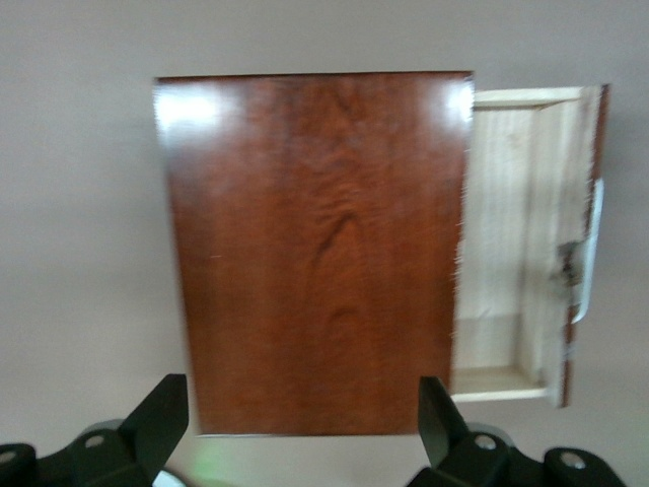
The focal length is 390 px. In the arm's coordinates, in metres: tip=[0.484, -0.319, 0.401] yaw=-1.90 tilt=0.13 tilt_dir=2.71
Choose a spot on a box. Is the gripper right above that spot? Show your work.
Box: at (319, 255)
Where the gripper would land: (319, 269)
Offset right in the picture ≈ 0.002 m
Offset up in the picture ≈ 0.013 m
Picture right, in the arm's axes = (cos(yaw), sin(yaw)) = (cos(-1.90), sin(-1.90)) = (-0.323, -0.946)
Picture up, in the arm's axes = (-sin(yaw), cos(yaw)) = (0.946, -0.323)
Move = offset right × picture right + offset up × picture up = 0.002 × (-0.323, -0.946) + 0.013 × (0.946, -0.323) = (0.012, -0.006) m
Goal = tip + move = (0.484, -0.319) + (0.012, -0.006) = (0.496, -0.325) m
Distance to move = √(0.012² + (-0.006)²) = 0.013 m
Lined up (within 0.02 m)? 0.013 < 0.02, so yes
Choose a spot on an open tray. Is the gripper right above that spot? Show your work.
Open tray: at (507, 233)
Where the gripper would land: (319, 269)
Offset right in the picture ≈ 0.206 m
Offset up in the picture ≈ 0.012 m
Picture right, in the arm's axes = (cos(yaw), sin(yaw)) = (cos(-1.90), sin(-1.90)) = (-0.323, -0.946)
Picture up, in the arm's axes = (-sin(yaw), cos(yaw)) = (0.946, -0.323)
Move = offset right × picture right + offset up × picture up = 0.206 × (-0.323, -0.946) + 0.012 × (0.946, -0.323) = (-0.055, -0.199) m
Goal = tip + move = (0.484, -0.319) + (-0.055, -0.199) = (0.429, -0.518) m
Distance to move = √((-0.055)² + (-0.199)²) = 0.206 m
Lined up (within 0.02 m)? 0.206 ≥ 0.02, so no
